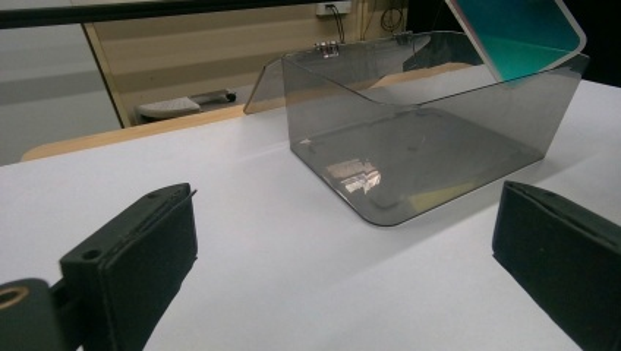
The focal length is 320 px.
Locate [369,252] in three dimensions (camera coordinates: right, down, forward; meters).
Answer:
(0.041, 0.054, 0.222)

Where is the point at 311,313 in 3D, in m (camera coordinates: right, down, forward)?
(0.000, 0.080, 0.183)

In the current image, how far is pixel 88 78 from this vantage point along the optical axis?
1.13 m

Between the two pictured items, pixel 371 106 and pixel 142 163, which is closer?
pixel 371 106

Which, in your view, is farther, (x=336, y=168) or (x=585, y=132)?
(x=585, y=132)

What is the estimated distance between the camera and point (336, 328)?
0.577ft

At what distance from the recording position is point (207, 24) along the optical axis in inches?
49.88

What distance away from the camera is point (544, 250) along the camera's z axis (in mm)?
77

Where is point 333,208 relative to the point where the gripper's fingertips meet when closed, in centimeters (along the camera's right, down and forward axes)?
(0.9, 2.0, 14.9)

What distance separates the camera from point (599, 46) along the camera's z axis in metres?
0.86

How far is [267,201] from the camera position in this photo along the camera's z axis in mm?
274

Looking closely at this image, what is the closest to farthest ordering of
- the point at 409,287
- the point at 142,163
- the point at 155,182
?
the point at 409,287 → the point at 155,182 → the point at 142,163

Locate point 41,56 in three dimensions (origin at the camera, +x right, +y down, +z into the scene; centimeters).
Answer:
(-88.8, -39.4, 104.0)

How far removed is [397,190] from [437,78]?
0.26 meters

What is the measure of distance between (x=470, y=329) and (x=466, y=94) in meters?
0.14

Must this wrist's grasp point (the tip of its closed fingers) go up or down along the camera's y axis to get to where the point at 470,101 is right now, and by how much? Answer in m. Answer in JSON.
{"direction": "up", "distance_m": 0.057}

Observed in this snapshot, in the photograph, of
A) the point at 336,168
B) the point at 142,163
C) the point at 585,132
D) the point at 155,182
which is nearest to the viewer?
the point at 336,168

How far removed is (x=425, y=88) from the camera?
1.384 ft

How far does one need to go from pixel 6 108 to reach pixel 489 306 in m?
1.46

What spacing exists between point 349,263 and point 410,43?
287 millimetres

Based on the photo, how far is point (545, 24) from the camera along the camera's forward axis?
0.958 ft

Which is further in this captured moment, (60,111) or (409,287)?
(60,111)

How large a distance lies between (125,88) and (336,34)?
38.51 inches

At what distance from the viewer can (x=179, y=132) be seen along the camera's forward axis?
0.39m

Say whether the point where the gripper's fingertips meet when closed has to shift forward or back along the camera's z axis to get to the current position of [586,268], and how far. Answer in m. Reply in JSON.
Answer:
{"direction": "back", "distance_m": 0.047}

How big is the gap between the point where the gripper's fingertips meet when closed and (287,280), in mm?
111
